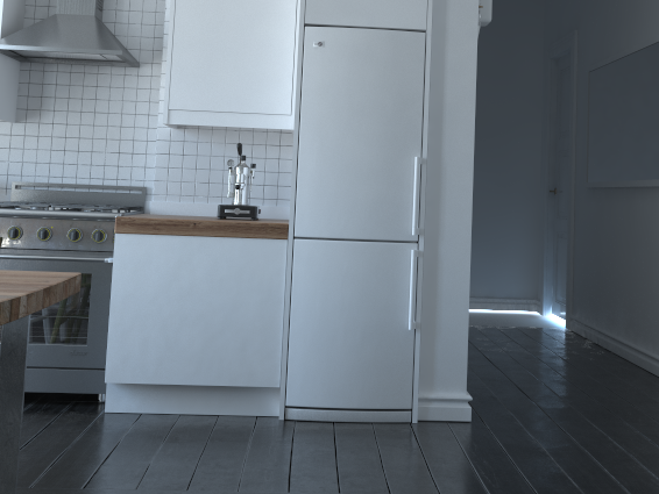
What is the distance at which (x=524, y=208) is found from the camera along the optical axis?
31.8ft

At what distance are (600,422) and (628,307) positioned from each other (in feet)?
7.06

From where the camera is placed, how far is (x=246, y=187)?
518cm

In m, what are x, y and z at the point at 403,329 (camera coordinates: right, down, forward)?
(0.34, 0.37, 4.81)

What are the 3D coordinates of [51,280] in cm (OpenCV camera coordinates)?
(-88, 10, 337)

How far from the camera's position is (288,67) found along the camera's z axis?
506cm

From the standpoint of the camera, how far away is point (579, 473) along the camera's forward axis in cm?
404

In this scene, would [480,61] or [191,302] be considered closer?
[191,302]

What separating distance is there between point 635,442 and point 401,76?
193 centimetres

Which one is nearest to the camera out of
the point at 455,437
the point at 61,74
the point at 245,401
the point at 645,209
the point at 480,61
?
the point at 455,437

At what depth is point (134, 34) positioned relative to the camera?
18.2ft

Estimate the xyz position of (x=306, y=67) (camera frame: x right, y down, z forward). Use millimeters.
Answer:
(-109, -831, 4738)

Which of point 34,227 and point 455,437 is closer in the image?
point 455,437

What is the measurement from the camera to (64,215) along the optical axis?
4927 mm

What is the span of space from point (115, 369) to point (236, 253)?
0.73m

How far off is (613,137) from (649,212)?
0.92m

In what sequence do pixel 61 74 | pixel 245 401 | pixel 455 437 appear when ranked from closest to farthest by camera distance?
pixel 455 437
pixel 245 401
pixel 61 74

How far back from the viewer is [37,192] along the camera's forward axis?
18.3ft

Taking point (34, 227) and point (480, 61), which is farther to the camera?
point (480, 61)

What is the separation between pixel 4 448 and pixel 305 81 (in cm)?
212

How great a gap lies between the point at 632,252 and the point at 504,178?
2.93m

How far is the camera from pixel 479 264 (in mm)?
9709

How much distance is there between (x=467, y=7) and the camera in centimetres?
481
